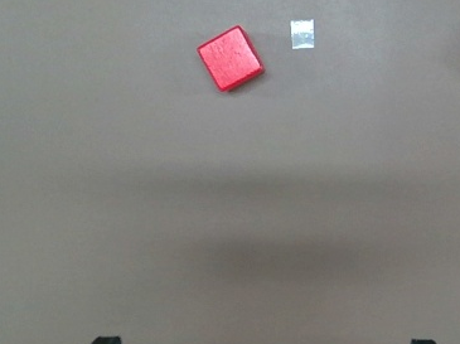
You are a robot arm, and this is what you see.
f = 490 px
Can you estimate how wide the red block actually is? -> 53 millimeters.
